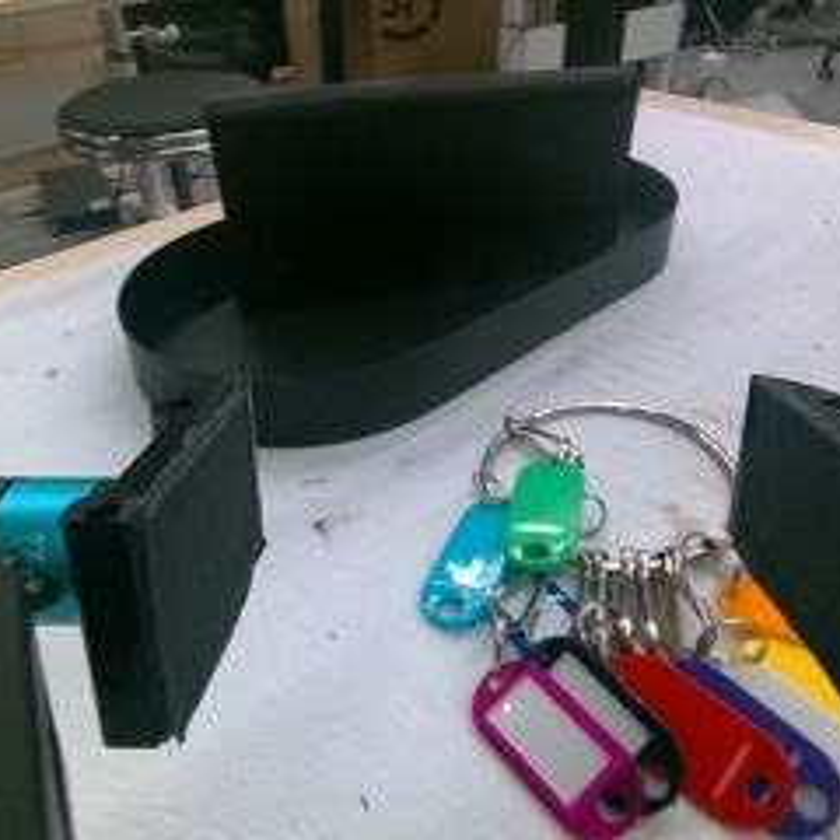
The green tag is approximately 2.1 centimeters in width.
The green tag is at a depth of 22.1 centimeters.
